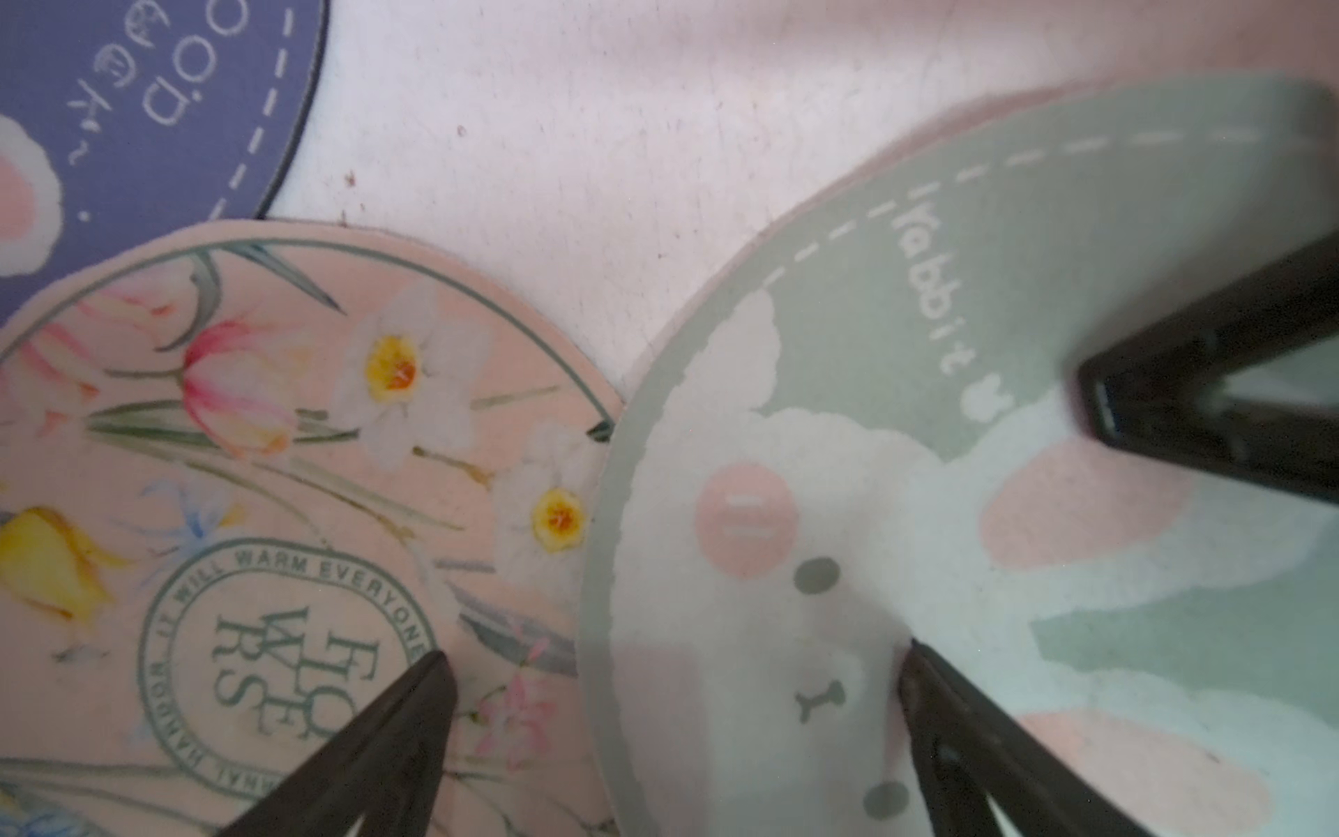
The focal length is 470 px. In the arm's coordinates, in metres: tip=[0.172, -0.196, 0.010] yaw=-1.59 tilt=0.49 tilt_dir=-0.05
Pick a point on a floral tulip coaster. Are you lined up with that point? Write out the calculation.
Floral tulip coaster: at (304, 434)
Spot straight below the gripper: (670, 668)
Error right in the image ≈ -0.077 m
Error up in the image ≈ 0.046 m
Image right, in the arm's axes = (cos(yaw), sin(yaw)) = (cos(-1.59), sin(-1.59)) = (-0.019, -1.000)
Image up, in the arm's axes = (-sin(yaw), cos(yaw)) = (1.000, -0.019)
Move = error right · image right + error up · image up = -0.077 · (-0.019, -1.000) + 0.046 · (1.000, -0.019) = (0.047, 0.076) m
Target = tip + move = (0.172, -0.196) + (0.047, 0.076) = (0.219, -0.120) m
Length of the move = √(0.047² + 0.076²) = 0.089 m
Lined up (within 0.02 m)? 0.089 ≥ 0.02, so no
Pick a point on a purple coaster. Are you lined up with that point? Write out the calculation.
Purple coaster: at (155, 97)
Spot straight below the gripper: (670, 668)
Error right in the image ≈ -0.109 m
Error up in the image ≈ 0.113 m
Image right, in the arm's axes = (cos(yaw), sin(yaw)) = (cos(-1.59), sin(-1.59)) = (-0.019, -1.000)
Image up, in the arm's axes = (-sin(yaw), cos(yaw)) = (1.000, -0.019)
Move = error right · image right + error up · image up = -0.109 · (-0.019, -1.000) + 0.113 · (1.000, -0.019) = (0.115, 0.107) m
Target = tip + move = (0.172, -0.196) + (0.115, 0.107) = (0.287, -0.089) m
Length of the move = √(0.115² + 0.107²) = 0.157 m
Lined up (within 0.02 m)? 0.157 ≥ 0.02, so no
